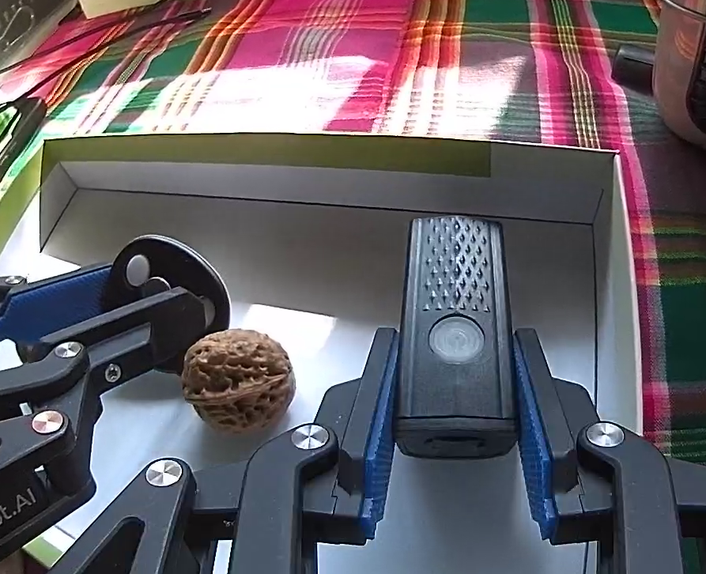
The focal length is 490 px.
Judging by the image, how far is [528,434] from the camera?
3.53 inches

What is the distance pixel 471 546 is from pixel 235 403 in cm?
7.1

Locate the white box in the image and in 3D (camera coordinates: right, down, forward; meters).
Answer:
(327, 198), at (-0.009, -0.031, 0.169)

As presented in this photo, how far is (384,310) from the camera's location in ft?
0.490

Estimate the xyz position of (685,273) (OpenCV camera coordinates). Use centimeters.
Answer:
(10.7, -0.2, 13.2)

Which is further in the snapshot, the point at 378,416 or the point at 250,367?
the point at 250,367

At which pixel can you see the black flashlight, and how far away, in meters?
[454,323], 0.111 meters

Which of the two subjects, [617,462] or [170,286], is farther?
[170,286]

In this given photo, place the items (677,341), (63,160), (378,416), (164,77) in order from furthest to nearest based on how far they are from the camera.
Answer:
1. (164,77)
2. (63,160)
3. (677,341)
4. (378,416)

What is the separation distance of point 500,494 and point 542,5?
9.85 inches

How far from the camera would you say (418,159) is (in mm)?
142

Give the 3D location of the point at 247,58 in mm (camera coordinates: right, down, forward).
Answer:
(-63, -122, 244)

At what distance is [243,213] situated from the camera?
18.1 centimetres

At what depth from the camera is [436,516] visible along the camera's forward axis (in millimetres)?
117

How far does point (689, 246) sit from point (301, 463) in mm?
141

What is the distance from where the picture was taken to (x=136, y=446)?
0.145 m

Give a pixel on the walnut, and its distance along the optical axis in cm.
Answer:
(238, 379), 12.4 cm

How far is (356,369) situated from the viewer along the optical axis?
0.142 meters

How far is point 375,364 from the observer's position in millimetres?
107

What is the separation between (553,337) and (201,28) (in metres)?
0.284
